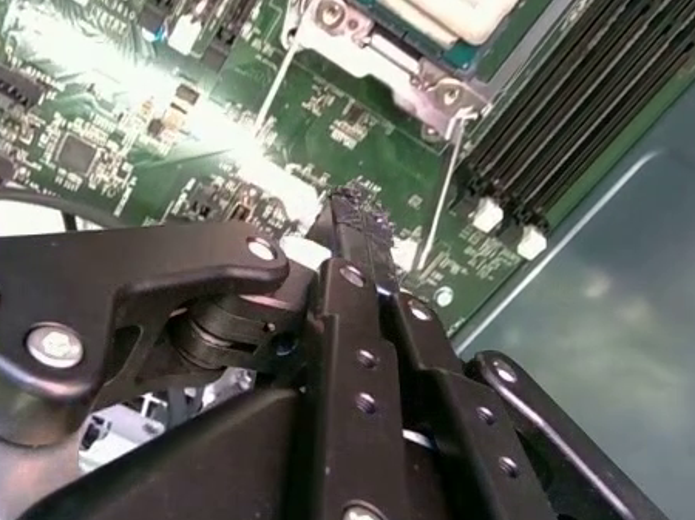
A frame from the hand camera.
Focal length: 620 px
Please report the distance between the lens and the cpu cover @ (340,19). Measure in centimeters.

18.8

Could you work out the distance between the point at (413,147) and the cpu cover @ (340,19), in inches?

2.0

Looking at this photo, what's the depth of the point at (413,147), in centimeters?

21.7

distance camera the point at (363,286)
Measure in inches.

4.9

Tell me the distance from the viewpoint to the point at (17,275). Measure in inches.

2.9

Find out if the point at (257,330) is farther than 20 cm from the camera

nope

